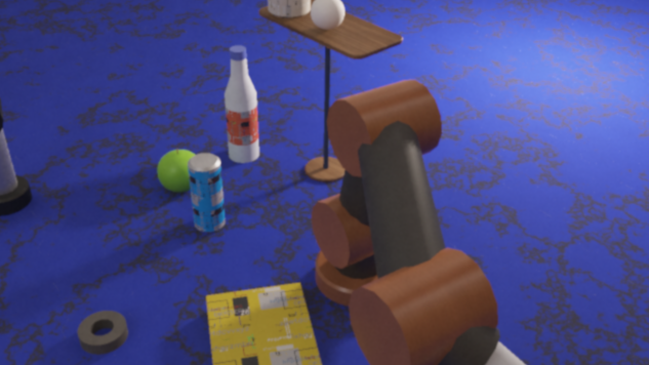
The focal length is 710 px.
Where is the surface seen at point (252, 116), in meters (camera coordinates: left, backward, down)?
(0.137, -1.359, -0.127)

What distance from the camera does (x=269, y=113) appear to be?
61.87 inches

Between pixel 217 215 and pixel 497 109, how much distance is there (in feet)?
2.41

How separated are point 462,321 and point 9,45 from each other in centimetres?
156.3

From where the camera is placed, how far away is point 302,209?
4.216ft

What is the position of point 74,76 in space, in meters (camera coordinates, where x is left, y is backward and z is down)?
(0.596, -1.702, -0.253)

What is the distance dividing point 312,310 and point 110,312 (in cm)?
29.6

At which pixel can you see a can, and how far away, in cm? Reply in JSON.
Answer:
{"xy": [206, 192], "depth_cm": 117.5}

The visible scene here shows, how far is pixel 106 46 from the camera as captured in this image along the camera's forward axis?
1842 millimetres

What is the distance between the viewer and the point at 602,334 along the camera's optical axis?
1044 millimetres

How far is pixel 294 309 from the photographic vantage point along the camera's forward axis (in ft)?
3.40

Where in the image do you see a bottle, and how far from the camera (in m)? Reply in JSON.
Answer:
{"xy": [241, 110], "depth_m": 1.339}

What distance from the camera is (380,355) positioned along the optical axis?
28.09 inches

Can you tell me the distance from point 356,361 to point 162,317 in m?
0.30

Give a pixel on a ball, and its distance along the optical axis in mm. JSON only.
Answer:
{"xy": [327, 11], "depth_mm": 1149}

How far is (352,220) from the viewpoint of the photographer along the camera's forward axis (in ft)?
3.31

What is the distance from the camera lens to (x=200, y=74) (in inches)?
67.80
